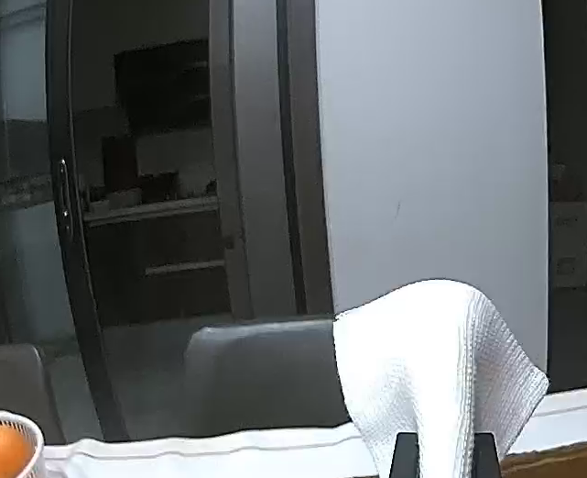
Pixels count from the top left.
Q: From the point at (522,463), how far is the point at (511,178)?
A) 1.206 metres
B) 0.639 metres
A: A
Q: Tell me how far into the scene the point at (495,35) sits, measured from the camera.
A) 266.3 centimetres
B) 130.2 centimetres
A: B
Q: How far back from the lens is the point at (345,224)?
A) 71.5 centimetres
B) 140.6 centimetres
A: B
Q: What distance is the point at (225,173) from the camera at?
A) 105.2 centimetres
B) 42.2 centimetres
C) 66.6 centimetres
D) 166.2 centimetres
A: D
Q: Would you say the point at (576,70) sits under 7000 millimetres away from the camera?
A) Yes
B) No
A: A
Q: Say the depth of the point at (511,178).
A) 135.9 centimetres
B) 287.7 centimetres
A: A
